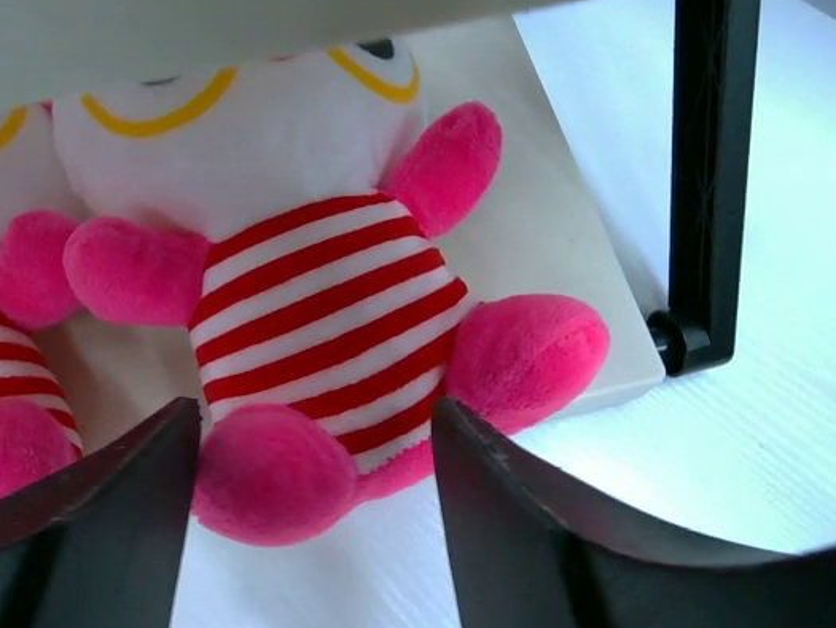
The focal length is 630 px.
If this photo were rotated 180 degrees, would the plush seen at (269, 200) end up left of centre?
Answer:
No.
To drag the plush toward the centre of the photo, which way should it be pulled, left or right?
Answer:
Right.
